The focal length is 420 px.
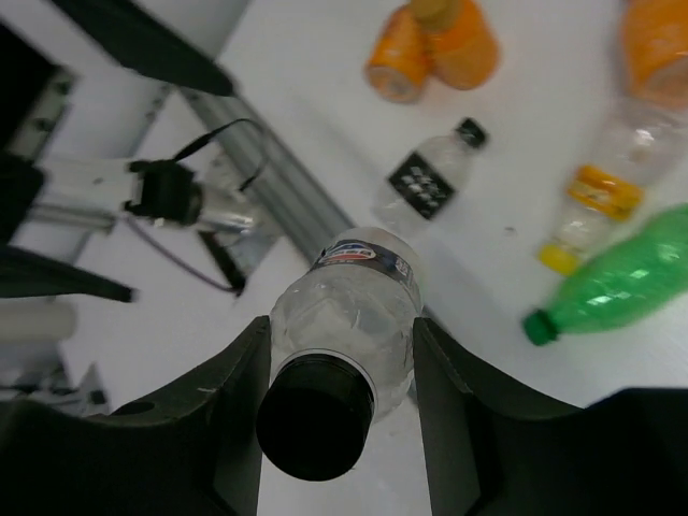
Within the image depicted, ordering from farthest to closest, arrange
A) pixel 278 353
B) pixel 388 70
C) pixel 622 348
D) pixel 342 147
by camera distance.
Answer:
pixel 342 147 → pixel 388 70 → pixel 622 348 → pixel 278 353

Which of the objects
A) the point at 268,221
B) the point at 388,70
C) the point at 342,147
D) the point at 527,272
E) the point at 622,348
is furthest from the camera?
the point at 268,221

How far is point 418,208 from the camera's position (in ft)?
1.384

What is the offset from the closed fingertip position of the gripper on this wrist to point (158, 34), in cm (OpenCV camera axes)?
(-7.9, -11.9, 2.8)

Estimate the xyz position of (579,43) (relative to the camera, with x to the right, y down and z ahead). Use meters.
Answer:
(0.218, -0.205, 0.395)

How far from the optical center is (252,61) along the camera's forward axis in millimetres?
656

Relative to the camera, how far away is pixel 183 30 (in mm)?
711

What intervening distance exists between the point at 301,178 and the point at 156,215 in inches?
7.51

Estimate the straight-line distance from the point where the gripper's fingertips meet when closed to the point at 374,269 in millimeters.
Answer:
24

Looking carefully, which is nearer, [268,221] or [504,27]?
[504,27]

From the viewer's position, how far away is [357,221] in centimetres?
51.7

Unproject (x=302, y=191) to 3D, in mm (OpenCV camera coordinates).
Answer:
(-63, -93, 573)

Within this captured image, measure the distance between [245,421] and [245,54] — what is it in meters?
0.690

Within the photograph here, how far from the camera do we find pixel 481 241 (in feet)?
1.408

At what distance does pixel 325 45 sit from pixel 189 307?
44.5 centimetres

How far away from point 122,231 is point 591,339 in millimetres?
808

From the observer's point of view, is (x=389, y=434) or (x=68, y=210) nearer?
(x=389, y=434)

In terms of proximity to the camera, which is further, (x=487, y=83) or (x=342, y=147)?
(x=342, y=147)

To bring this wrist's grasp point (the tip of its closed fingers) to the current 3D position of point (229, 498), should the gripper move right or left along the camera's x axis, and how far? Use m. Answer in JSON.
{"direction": "left", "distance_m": 0.022}

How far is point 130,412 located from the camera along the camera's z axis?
0.231ft

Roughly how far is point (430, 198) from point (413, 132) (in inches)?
4.30

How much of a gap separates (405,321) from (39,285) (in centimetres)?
14.3

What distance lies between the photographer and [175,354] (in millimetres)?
691

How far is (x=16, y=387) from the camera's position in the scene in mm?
1049

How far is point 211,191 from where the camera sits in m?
0.559

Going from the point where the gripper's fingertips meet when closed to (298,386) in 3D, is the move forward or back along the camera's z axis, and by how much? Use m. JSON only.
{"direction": "back", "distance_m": 0.050}

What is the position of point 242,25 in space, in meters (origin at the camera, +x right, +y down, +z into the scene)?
(-0.173, -0.381, 0.677)
